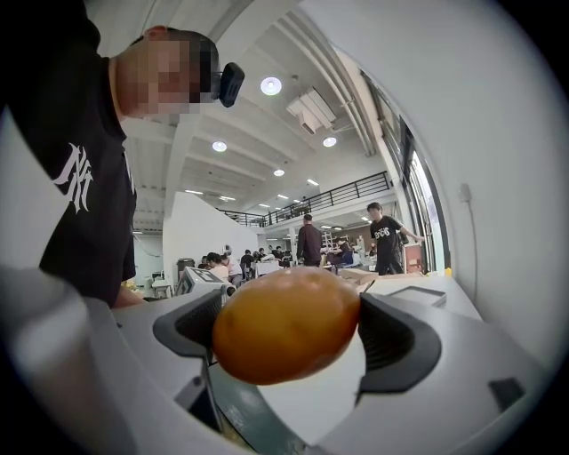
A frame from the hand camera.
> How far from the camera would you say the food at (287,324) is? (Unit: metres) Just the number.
0.06
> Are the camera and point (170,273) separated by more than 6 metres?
No
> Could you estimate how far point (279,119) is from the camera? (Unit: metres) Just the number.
3.96
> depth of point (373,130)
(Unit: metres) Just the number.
3.43
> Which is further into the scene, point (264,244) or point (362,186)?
point (264,244)
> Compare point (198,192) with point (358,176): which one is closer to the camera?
point (358,176)
